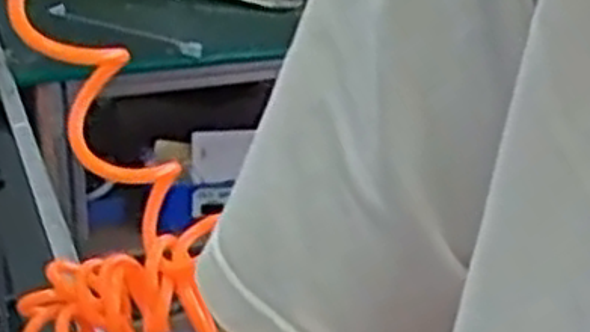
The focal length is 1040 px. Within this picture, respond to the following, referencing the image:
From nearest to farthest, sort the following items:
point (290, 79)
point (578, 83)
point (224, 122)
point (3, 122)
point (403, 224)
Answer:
1. point (578, 83)
2. point (403, 224)
3. point (290, 79)
4. point (3, 122)
5. point (224, 122)

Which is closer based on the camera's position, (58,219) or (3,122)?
(58,219)

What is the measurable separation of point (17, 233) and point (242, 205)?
779 millimetres

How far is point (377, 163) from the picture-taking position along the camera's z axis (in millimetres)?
268

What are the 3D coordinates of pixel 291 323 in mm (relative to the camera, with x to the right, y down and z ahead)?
(-1, 48, 318)

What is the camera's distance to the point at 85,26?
150.7 centimetres

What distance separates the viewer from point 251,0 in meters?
1.659

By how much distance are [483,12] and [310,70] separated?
67mm

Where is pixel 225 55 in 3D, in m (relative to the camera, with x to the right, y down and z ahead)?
(-0.099, -0.157, 1.491)

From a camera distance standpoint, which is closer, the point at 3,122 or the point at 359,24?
the point at 359,24

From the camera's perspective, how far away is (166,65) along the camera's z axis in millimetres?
1450

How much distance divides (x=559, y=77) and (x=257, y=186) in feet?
0.428

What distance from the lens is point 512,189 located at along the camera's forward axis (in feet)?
0.739

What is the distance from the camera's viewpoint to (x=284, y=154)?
1.012ft

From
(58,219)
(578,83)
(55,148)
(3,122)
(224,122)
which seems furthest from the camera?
(224,122)

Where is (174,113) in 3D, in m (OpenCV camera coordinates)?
(-0.184, -0.079, 1.591)

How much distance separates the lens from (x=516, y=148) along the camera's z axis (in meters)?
0.221

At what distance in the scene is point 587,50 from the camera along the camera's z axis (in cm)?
20.5

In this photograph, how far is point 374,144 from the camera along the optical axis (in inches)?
10.52

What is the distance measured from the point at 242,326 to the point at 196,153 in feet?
4.386

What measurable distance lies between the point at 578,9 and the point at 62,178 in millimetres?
1302
